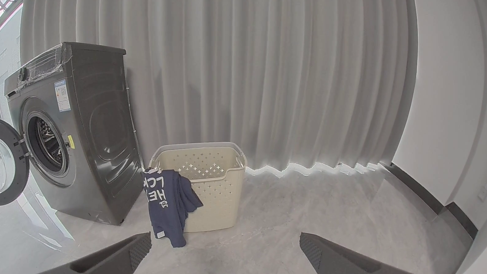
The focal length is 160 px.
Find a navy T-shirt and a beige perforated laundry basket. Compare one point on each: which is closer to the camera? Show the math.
Navy T-shirt: at (167, 204), depth ≈ 52.9 cm
Beige perforated laundry basket: at (215, 190), depth ≈ 59.8 cm
Comparison: 52.9 < 59.8
Answer: navy T-shirt
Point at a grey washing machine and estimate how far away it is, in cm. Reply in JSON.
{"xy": [91, 127], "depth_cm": 51.5}
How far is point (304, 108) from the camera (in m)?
0.972
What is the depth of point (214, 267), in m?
0.552
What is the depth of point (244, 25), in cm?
73.3
